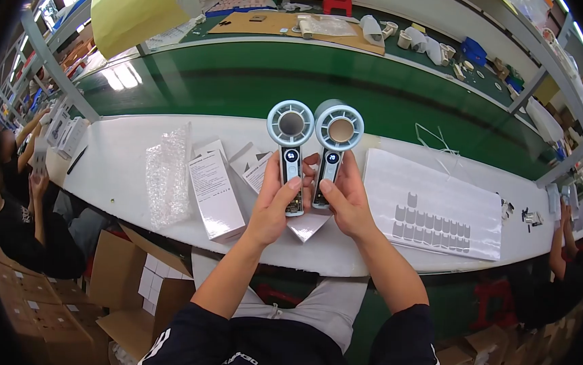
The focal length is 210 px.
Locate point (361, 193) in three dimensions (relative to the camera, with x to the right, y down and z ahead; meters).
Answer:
(0.097, 0.016, 0.279)

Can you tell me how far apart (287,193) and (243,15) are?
1.060 meters

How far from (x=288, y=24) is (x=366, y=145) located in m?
0.705

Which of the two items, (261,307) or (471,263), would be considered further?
(261,307)

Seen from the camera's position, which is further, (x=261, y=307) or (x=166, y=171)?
(x=261, y=307)

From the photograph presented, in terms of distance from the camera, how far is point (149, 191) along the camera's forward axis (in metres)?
0.399

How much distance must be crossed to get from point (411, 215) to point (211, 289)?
414 millimetres

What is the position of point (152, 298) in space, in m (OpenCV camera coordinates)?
(-0.639, 0.530, 0.682)

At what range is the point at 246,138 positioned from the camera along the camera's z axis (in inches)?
17.96

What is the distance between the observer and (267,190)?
279 mm

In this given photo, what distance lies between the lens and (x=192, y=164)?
371 mm

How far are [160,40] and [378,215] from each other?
129.9 centimetres

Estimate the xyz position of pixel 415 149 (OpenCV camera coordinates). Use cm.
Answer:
(31.6, -8.4, 46.2)

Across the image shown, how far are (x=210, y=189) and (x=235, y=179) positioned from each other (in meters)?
0.087

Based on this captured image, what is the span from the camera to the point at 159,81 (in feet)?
3.383

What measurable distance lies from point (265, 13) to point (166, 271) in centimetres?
134.1

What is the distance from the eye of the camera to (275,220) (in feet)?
0.858

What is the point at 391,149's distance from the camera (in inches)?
18.15

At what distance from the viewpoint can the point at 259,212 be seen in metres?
0.272

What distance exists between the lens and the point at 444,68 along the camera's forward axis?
67.6cm
